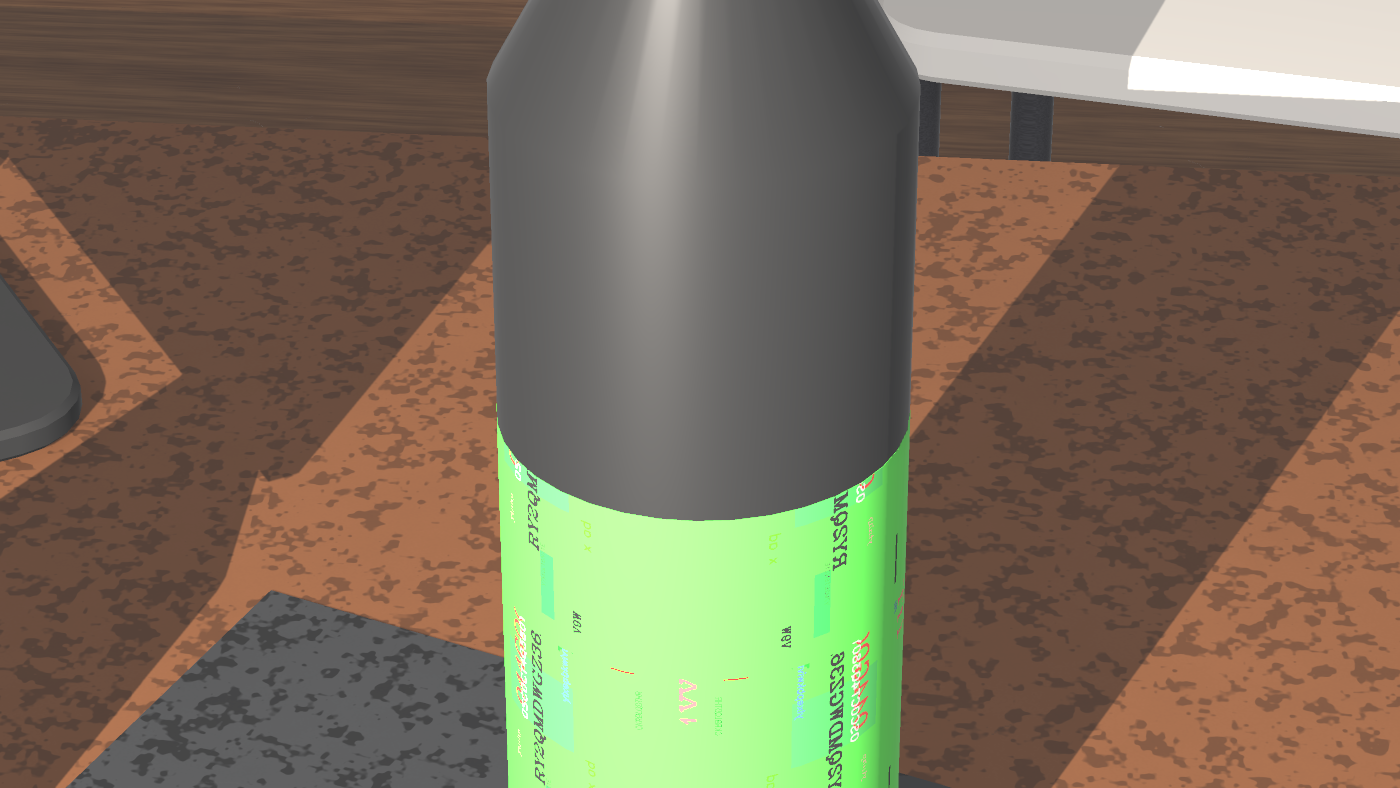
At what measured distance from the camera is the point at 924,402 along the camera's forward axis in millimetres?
1136

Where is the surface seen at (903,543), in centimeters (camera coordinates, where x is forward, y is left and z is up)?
(84.3, -4.4, -3.2)

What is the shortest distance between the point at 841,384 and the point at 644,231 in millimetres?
57

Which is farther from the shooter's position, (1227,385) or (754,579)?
(1227,385)

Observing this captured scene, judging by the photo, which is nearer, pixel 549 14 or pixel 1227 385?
pixel 549 14

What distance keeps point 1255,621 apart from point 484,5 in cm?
223.0

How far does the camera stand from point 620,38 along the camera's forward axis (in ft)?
2.496

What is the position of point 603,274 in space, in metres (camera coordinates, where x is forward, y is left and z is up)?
(0.775, 0.019, 0.024)

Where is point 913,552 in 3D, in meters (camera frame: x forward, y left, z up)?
(1.069, -0.058, -0.043)

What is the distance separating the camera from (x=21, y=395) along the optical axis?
1120mm

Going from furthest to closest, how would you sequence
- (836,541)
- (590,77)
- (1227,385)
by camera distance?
(1227,385) > (836,541) > (590,77)

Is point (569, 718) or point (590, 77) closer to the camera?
point (590, 77)

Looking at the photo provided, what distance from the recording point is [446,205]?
1.237 meters

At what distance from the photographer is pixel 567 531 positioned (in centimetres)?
81.3

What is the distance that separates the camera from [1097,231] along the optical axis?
122.3cm

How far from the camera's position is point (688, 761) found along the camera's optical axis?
2.726ft

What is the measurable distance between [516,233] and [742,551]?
0.264 ft

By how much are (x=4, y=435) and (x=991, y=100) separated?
202.5 cm

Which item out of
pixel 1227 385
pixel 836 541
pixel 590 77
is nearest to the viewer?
pixel 590 77

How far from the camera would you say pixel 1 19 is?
3.193 metres

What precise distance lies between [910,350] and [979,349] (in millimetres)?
342

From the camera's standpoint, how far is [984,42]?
212.6cm

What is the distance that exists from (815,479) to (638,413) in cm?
4.1
